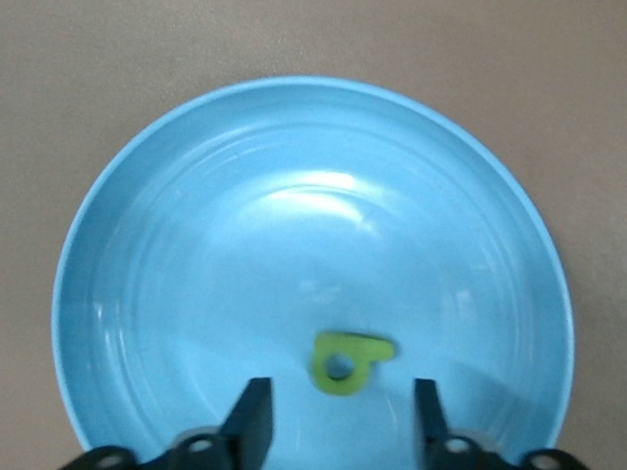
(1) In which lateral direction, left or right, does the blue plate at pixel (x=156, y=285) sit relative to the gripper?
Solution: left
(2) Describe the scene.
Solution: A round, shiny blue plate sits on a plain brownish-grey surface. A small green piece with a round hole and a short straight arm lies on it, towards the lower part of the view. Two black gripper fingers reach in from the bottom edge.
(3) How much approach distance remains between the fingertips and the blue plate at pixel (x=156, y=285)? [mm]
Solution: 38
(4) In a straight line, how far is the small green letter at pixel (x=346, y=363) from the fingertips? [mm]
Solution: 36
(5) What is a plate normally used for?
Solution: Holding or serving food.
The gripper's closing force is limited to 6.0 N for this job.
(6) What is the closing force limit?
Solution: 6.0 N
